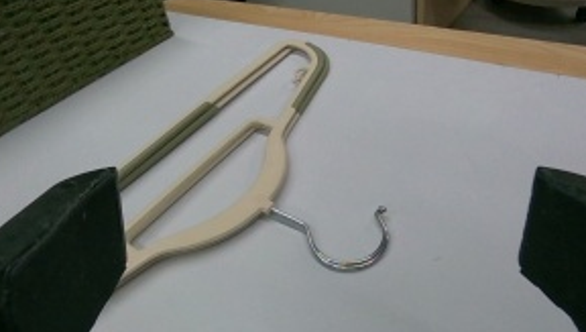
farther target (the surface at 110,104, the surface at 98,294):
The surface at 110,104.
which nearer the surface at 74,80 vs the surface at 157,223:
The surface at 157,223.
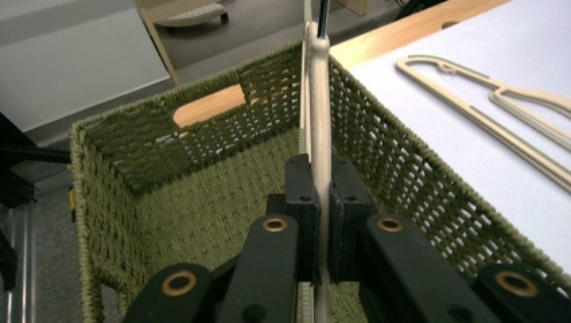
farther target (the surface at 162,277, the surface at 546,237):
The surface at 546,237.
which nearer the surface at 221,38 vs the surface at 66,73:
The surface at 66,73.
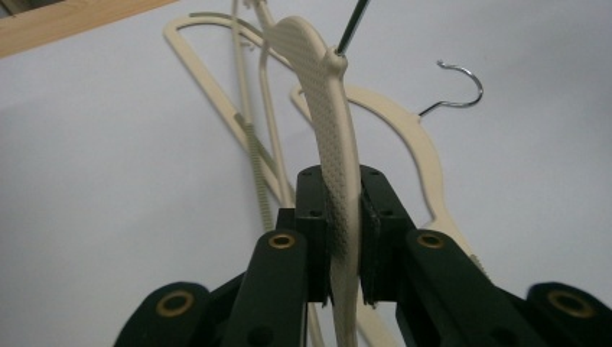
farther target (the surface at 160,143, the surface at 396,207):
The surface at 160,143.
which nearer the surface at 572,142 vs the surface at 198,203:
The surface at 198,203.
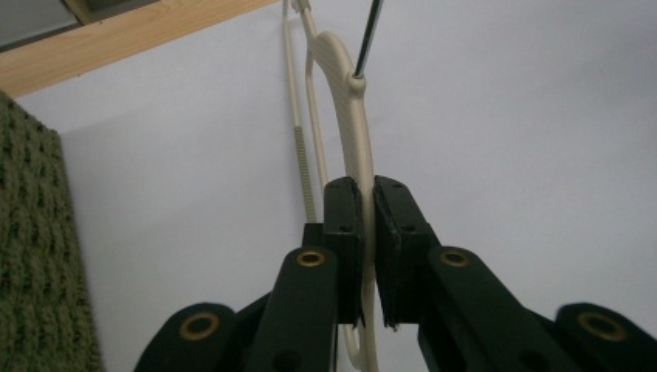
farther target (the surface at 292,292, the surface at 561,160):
The surface at 561,160.
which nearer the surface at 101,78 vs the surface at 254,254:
The surface at 254,254.
